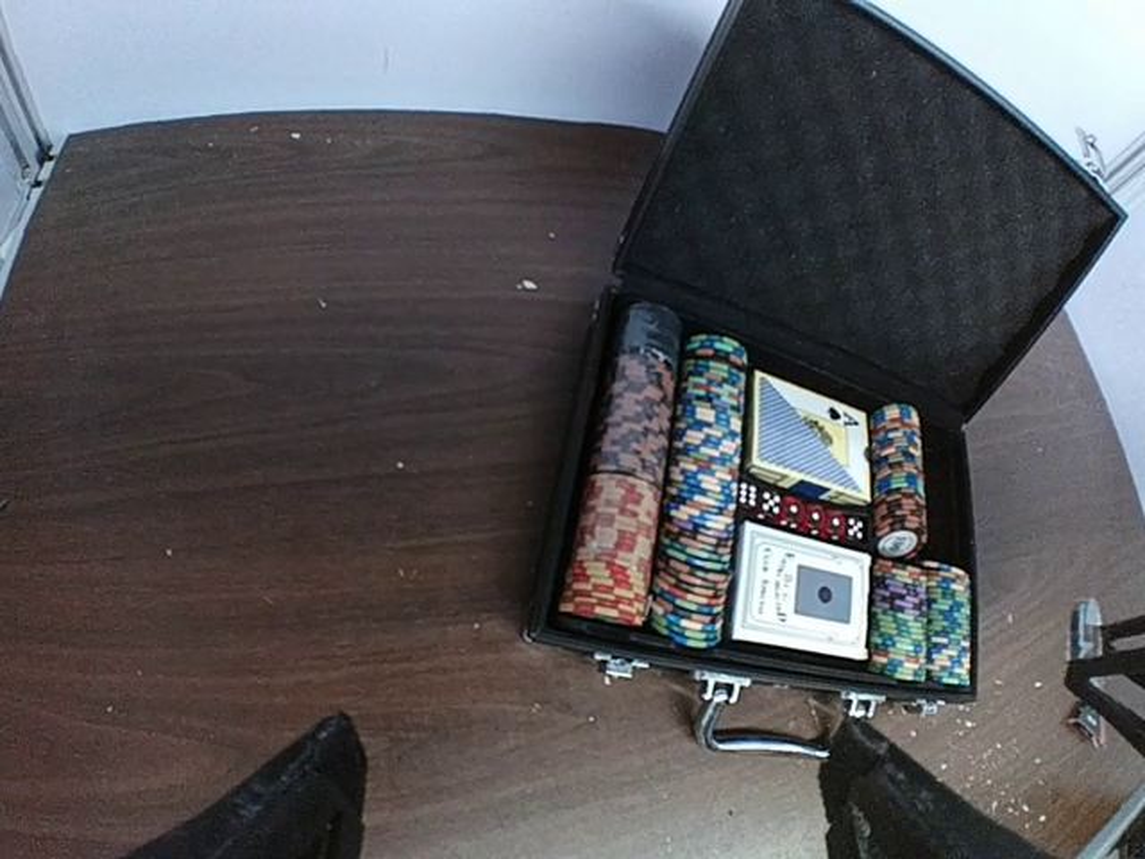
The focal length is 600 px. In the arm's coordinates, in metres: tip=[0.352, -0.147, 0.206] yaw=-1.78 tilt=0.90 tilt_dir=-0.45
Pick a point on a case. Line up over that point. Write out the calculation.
Case: pixel (848, 210)
Spot straight below the gripper: (473, 727)
Gap right in the image ≈ 0.175 m
Gap up in the image ≈ 0.267 m
Image right, in the arm's axes = (cos(yaw), sin(yaw)) = (cos(-1.78), sin(-1.78)) = (-0.208, -0.978)
Image up, in the arm's axes = (-sin(yaw), cos(yaw)) = (0.978, -0.208)
Move = gap right * image right + gap up * image up = 0.175 * (-0.208, -0.978) + 0.267 * (0.978, -0.208) = (0.225, -0.227) m
New position = tip + move = (0.352, -0.147) + (0.225, -0.227) = (0.577, -0.374) m
Distance to move = sqrt(0.225^2 + (-0.227)^2) = 0.320 m
Lined up before moving (within 0.02 m)? 0.320 >= 0.02, so no
